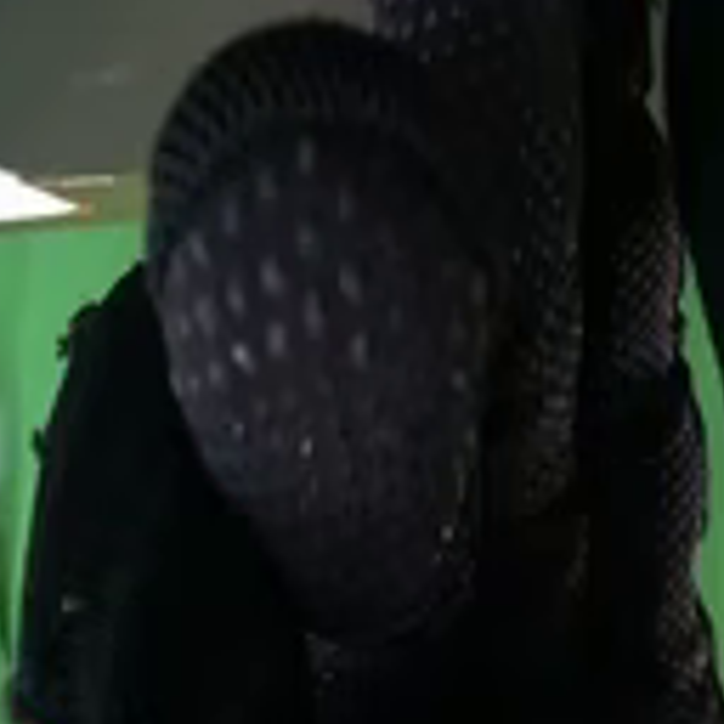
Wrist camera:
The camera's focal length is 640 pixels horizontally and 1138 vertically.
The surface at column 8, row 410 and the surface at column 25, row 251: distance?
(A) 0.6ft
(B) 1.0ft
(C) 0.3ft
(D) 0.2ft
(A)

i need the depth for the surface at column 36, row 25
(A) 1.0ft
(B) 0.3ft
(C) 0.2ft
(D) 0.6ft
(D)

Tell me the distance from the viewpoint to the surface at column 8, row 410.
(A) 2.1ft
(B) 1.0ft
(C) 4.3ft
(C)

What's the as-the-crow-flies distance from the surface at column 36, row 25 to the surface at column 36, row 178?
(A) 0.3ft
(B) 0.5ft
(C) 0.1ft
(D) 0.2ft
(B)

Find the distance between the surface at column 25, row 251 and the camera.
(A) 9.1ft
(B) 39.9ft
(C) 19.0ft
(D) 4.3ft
(D)

